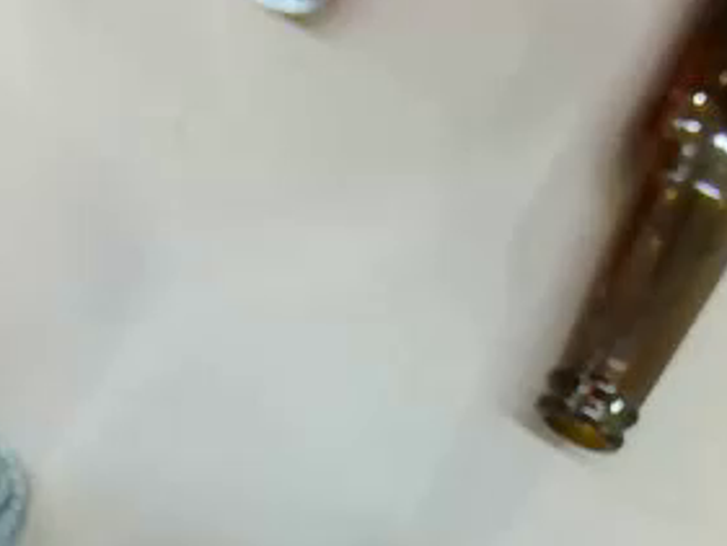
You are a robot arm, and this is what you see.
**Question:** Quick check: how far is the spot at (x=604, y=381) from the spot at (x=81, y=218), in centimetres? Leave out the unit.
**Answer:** 14.6

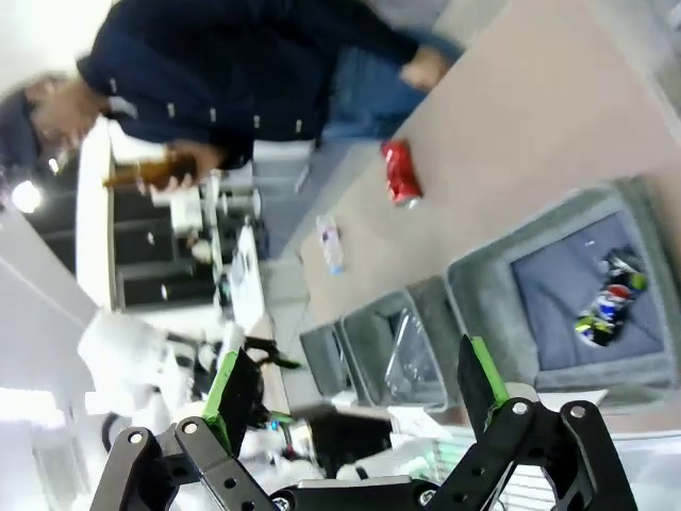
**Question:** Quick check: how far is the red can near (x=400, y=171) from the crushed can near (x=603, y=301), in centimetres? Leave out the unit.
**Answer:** 43.8

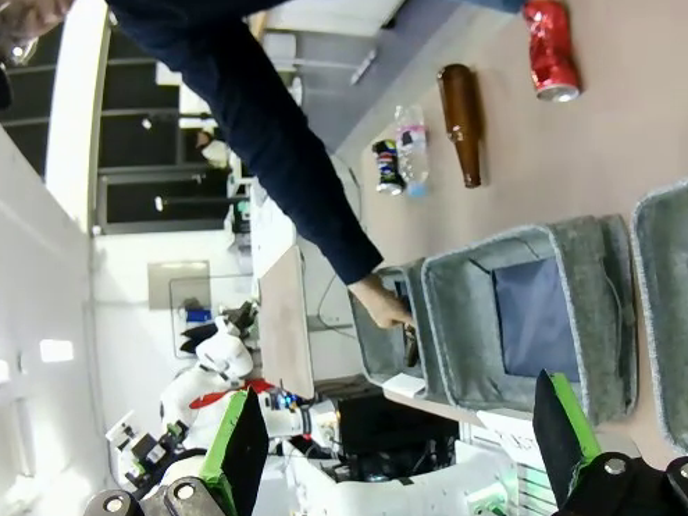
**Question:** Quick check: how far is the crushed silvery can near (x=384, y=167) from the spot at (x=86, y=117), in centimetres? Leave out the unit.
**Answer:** 501.5

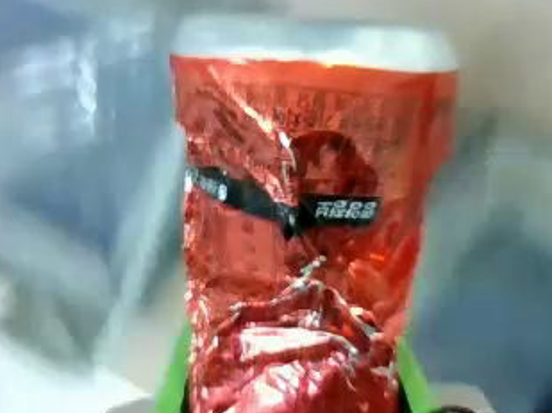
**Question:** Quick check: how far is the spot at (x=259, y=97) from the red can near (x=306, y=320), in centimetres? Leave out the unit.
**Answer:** 3.9

